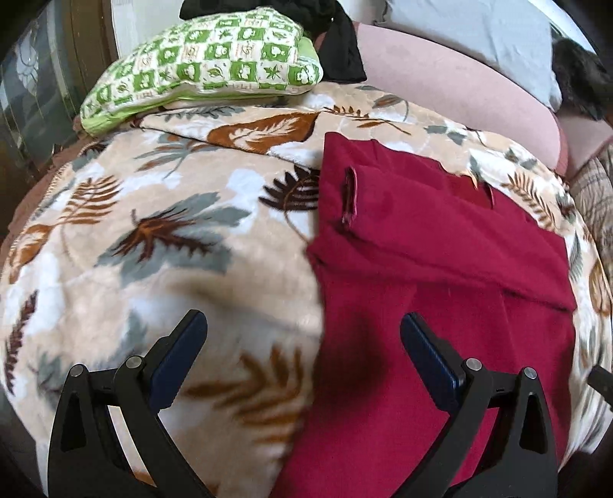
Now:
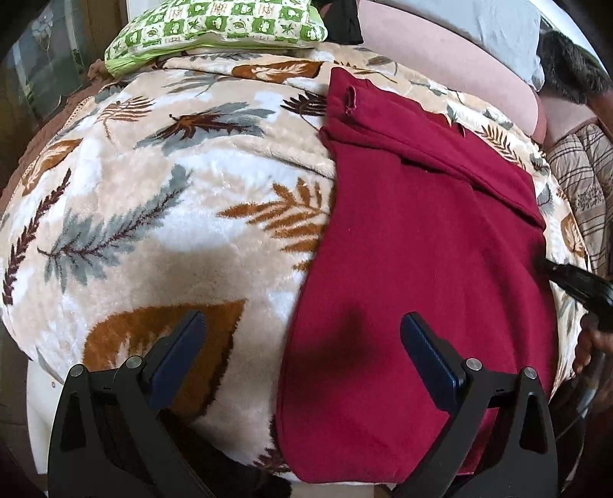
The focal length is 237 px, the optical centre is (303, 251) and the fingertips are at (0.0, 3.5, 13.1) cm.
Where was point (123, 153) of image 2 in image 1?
[84, 272]
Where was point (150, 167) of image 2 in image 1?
[106, 305]
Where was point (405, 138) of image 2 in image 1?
[421, 250]
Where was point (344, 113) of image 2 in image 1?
[340, 221]
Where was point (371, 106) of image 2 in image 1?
[378, 199]
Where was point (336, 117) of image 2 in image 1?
[329, 223]
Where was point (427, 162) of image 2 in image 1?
[449, 282]
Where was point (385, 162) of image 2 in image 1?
[393, 300]
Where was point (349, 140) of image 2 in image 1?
[344, 267]
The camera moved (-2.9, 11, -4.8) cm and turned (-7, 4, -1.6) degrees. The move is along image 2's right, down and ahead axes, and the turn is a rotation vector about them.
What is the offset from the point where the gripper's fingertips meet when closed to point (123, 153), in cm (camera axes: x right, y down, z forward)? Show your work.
Same point in image 1: (84, 272)
Lens distortion: too large to triangulate
Depth ≈ 19.6 cm
Right of the camera ≈ -20.7 cm
Down from the camera ≈ -11.3 cm
Offset = (right, down, depth) - fingertips = (-20.7, -11.3, 19.6) - (0.0, 3.5, 13.1) = (-20.7, -14.8, 6.5) cm
Would closing now pinch that exact spot? no
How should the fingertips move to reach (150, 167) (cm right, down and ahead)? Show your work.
Same point in image 1: (106, 305)
Lens distortion: too large to triangulate
Depth ≈ 19.4 cm
Right of the camera ≈ -15.7 cm
Down from the camera ≈ -8.6 cm
Offset = (right, down, depth) - fingertips = (-15.7, -8.6, 19.4) - (0.0, 3.5, 13.1) = (-15.7, -12.1, 6.3) cm
Would closing now pinch that exact spot? no
